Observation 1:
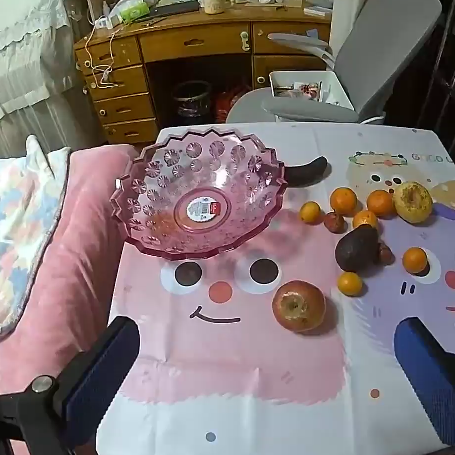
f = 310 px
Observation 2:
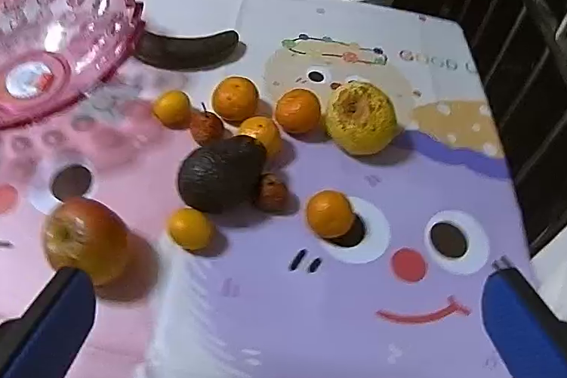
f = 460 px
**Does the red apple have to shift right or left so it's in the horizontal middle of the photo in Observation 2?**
right

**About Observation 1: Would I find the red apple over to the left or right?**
right

